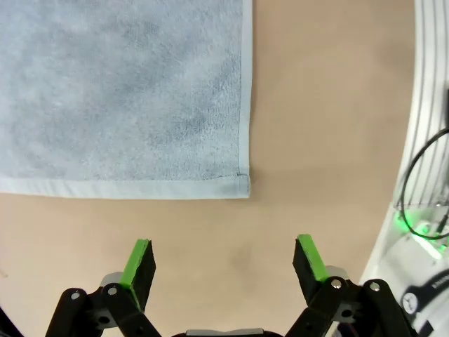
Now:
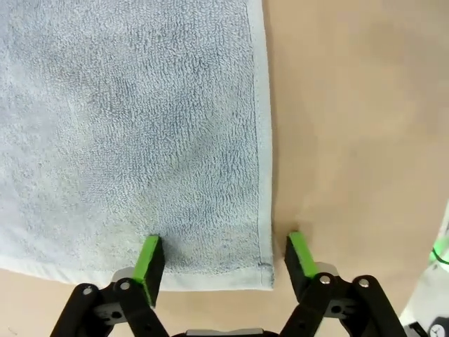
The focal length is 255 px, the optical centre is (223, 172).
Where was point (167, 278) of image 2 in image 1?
[161, 186]
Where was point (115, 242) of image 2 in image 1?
[123, 149]
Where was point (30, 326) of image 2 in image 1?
[21, 260]
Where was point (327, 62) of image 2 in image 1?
[294, 21]
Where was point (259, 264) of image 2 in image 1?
[238, 174]
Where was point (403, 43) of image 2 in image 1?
[356, 13]
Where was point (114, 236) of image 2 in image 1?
[123, 144]
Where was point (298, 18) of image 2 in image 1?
out of view
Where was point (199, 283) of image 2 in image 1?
[188, 190]
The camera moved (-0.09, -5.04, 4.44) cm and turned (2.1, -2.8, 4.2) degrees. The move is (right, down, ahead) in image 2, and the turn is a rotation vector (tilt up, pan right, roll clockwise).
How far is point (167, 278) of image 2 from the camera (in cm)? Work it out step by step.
In image 1: (161, 186)
Lens distortion: too large to triangulate
Depth by eye ~ 15.8 cm
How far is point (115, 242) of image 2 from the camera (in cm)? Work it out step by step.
In image 1: (123, 149)
Lens distortion: too large to triangulate
Depth by eye ~ 15.0 cm
